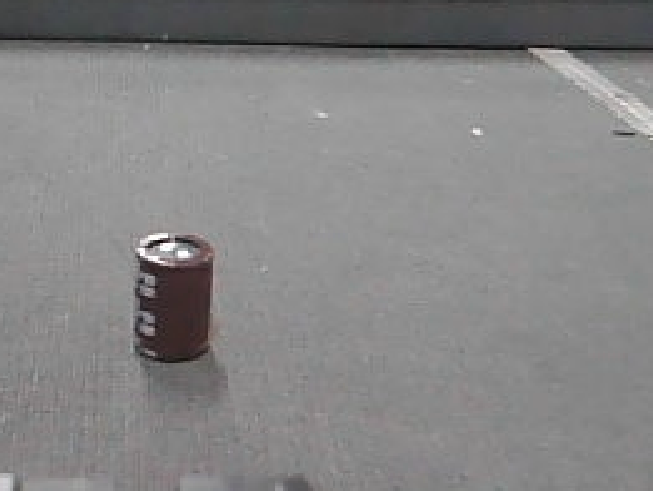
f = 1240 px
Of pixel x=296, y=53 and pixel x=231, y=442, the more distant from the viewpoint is pixel x=296, y=53.
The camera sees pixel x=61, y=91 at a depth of 0.796 meters.
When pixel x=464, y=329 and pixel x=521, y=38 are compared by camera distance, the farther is pixel x=521, y=38.
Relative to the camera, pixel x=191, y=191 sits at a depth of 0.644 meters.
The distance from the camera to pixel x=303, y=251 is 0.584 meters.
